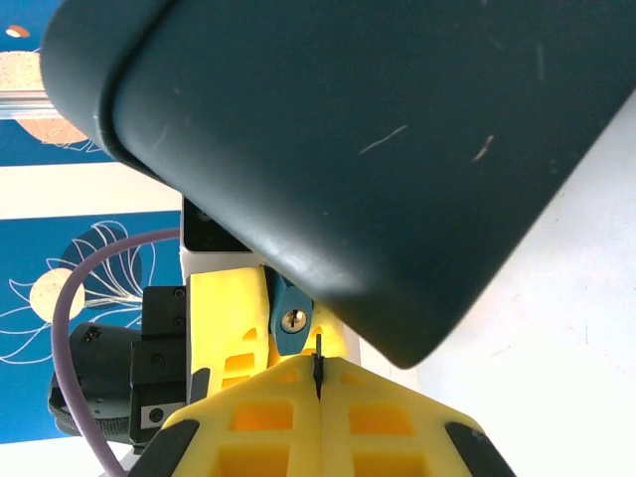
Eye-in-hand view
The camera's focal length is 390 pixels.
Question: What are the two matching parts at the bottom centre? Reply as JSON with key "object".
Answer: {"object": "gripper fingers"}

Question: Who's closer to the camera, the padlock seen at (281, 323) or pixel (262, 390)?
Answer: Pixel (262, 390).

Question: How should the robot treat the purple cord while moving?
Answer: avoid snagging or pulling it

Question: Which sits in front relative to the camera, the key seen at (318, 358) or the spot seen at (397, 148)?
Answer: The spot seen at (397, 148).

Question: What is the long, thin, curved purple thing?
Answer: a cable

Question: What is the distance between the camera and pixel (50, 220)?
Answer: 76.3cm.

